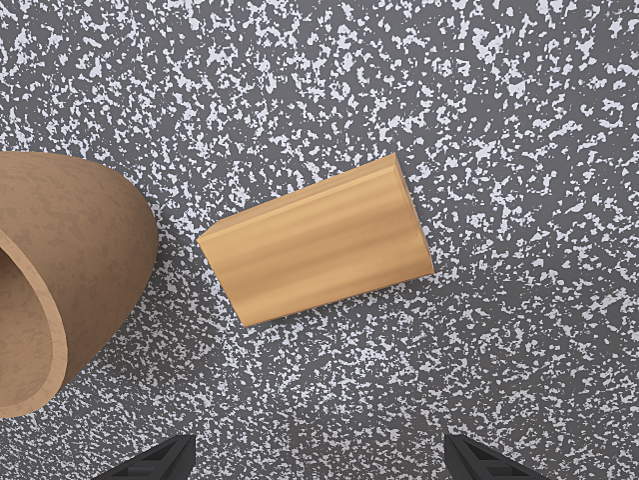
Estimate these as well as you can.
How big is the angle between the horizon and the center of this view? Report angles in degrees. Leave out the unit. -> 66
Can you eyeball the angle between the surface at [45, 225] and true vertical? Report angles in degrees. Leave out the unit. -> 1
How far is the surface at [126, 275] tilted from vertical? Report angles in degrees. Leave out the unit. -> 6
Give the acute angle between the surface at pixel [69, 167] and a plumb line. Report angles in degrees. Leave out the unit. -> 10
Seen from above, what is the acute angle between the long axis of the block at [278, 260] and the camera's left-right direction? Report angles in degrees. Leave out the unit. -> 23
